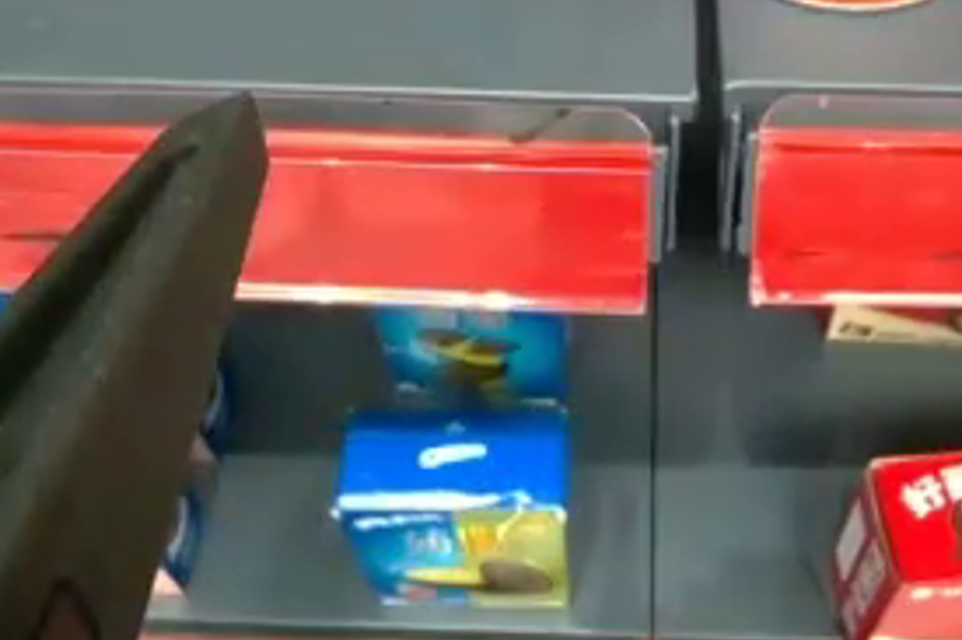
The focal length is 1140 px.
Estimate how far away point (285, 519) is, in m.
0.582
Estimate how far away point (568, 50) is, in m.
0.240
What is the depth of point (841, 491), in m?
0.607
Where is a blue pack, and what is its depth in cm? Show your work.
Position in the image: (449, 508)
Edge pixels: (334, 508), (564, 508)
Size in the image = 564 - 334 = 230 px
True size ≈ 9.5 cm
Distance = focal length * true size / size in the image = 1140 * 9.5 / 230 = 47.1 cm
